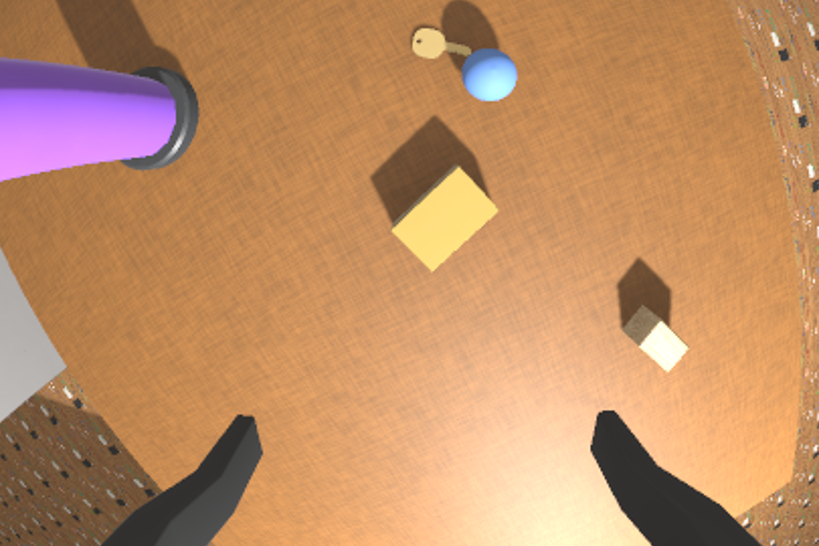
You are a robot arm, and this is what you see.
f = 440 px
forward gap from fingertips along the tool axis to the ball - 202 millimetres
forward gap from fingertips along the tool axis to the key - 238 millimetres
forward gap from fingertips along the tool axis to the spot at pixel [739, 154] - 248 millimetres
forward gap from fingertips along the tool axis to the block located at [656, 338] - 212 millimetres
